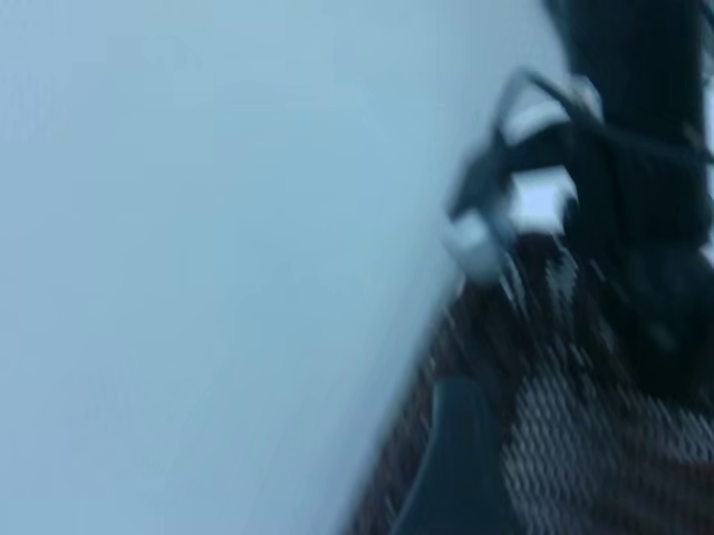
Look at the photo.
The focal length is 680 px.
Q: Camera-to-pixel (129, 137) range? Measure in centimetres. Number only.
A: 52.3
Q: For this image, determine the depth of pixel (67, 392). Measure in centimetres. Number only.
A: 46.6
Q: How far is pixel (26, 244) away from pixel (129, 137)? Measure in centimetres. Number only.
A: 11.1
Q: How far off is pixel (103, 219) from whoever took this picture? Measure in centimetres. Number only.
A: 50.1
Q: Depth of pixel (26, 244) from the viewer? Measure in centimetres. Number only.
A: 47.7
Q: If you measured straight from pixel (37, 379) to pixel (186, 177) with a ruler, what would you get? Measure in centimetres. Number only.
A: 18.3
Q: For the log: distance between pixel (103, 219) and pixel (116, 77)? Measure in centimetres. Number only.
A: 11.5
